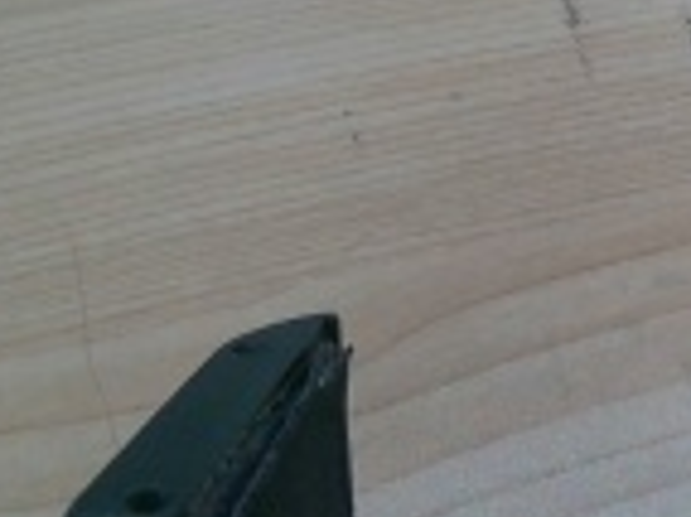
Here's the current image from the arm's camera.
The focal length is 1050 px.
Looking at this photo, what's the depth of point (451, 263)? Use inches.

The camera is separated from point (451, 263) by 7.2 in.

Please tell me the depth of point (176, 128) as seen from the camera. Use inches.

Along the camera's viewing axis, point (176, 128) is 8.4 in out.

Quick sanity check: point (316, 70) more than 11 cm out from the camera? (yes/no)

yes

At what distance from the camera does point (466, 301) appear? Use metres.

The camera is separated from point (466, 301) by 0.177 m.

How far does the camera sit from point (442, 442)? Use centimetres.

Point (442, 442) sits 16.3 cm from the camera.

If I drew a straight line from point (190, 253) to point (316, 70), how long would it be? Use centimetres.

The vector from point (190, 253) to point (316, 70) has a length of 4.7 cm.

